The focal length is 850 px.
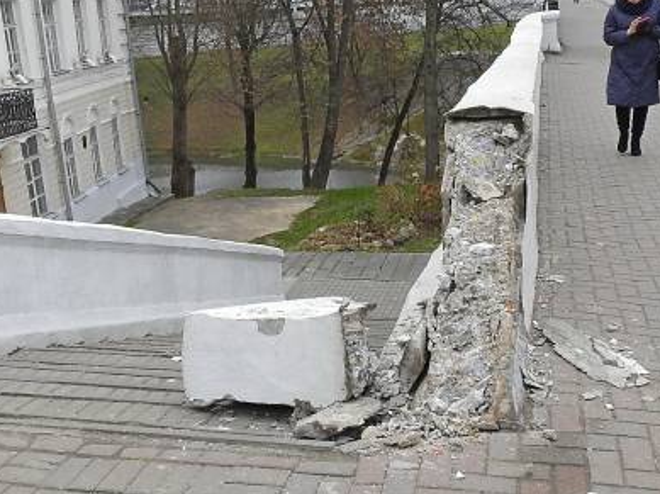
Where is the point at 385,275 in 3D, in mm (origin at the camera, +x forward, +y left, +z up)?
(13526, -881, -458)

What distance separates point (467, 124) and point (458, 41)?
21.4m

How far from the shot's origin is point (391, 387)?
12.6 feet

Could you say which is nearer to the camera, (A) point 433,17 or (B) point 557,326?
(B) point 557,326

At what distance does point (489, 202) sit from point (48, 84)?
1902 cm

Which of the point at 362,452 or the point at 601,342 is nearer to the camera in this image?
the point at 362,452

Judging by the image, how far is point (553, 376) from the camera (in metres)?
3.94

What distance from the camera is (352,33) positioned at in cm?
2524

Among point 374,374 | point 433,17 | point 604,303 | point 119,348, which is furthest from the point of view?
point 433,17

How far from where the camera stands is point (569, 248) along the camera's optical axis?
6266mm

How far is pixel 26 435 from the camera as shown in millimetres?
3502

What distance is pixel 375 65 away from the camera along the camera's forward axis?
28128mm

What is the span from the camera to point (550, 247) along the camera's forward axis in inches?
249

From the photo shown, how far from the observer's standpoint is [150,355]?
5.86 metres

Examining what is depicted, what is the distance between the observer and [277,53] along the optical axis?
29518mm

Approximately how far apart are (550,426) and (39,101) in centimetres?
1966

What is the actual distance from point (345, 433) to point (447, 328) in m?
0.63

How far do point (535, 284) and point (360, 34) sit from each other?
22.1m

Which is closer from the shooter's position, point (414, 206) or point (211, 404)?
point (211, 404)

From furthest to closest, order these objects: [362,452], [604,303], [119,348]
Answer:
[119,348] → [604,303] → [362,452]

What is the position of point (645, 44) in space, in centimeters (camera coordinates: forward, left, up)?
(870, -316, 203)

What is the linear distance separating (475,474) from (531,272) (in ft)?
7.45

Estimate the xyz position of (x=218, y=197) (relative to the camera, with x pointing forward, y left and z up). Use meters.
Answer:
(23.98, 3.19, 1.40)
